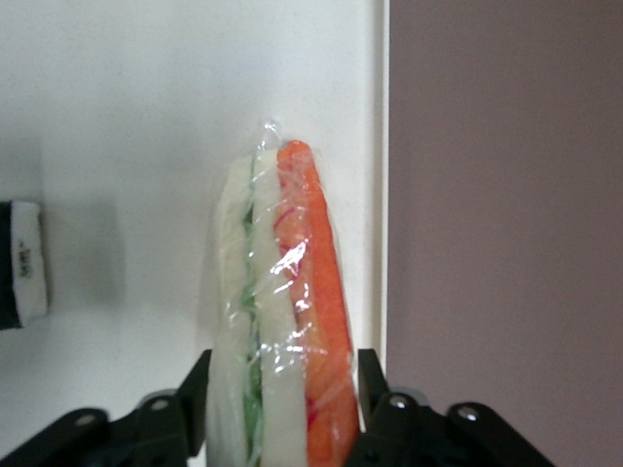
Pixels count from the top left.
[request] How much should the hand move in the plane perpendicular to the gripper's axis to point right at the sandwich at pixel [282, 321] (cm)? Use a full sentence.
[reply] To point right at the sandwich at pixel [282, 321], I need to shift 0.2 cm to the left and 2.5 cm up.
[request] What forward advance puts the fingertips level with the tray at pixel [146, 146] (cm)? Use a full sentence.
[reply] Measured along the approach axis, the fingertips are short of the tray at pixel [146, 146] by 4.3 cm.
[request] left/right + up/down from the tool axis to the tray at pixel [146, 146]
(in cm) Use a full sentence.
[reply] To face the tray at pixel [146, 146] head-on, the hand should translate 7.5 cm to the left and 9.2 cm up.
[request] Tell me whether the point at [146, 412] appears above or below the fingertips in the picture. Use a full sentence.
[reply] In the picture, the point at [146, 412] is below the fingertips.
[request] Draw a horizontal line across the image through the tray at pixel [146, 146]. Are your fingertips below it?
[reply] Yes.
